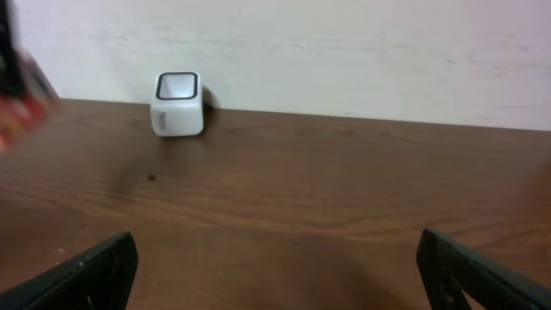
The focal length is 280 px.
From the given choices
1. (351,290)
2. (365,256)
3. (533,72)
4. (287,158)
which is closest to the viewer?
(351,290)

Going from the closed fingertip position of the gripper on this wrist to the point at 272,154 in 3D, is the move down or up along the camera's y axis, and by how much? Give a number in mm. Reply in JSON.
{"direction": "up", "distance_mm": 34}

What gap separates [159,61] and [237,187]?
14.05 inches

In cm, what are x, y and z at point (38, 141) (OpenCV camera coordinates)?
(-40.7, -2.1, 47.9)

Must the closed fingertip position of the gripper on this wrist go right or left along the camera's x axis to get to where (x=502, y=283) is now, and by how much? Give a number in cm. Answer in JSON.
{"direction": "right", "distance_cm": 5.0}

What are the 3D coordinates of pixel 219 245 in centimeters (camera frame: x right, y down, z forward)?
(-5.8, 10.0, 30.2)

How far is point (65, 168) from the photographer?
1.363ft

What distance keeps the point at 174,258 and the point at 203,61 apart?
1.345 feet

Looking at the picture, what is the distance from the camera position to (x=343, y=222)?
0.34 metres

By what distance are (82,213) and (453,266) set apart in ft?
1.27

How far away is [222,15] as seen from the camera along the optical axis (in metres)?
0.52

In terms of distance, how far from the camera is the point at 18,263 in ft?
0.91

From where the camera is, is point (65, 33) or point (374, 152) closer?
point (374, 152)

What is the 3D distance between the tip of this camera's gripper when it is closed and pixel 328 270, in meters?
0.21

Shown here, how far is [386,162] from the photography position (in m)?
0.45

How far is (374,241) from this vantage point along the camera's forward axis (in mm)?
313

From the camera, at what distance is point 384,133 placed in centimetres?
53.8

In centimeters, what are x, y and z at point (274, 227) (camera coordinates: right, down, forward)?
(0.1, 8.7, 32.8)

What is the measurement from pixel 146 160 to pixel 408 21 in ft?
1.64

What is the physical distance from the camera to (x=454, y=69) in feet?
1.69

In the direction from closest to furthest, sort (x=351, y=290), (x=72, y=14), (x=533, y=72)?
(x=351, y=290) < (x=533, y=72) < (x=72, y=14)

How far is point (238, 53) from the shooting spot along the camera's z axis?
552 mm

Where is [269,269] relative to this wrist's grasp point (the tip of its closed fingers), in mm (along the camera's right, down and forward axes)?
(-4, 81, 184)

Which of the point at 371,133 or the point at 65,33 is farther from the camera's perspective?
the point at 65,33

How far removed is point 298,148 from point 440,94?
0.31 metres

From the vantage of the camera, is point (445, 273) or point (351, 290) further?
point (351, 290)

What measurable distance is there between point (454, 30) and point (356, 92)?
191 millimetres
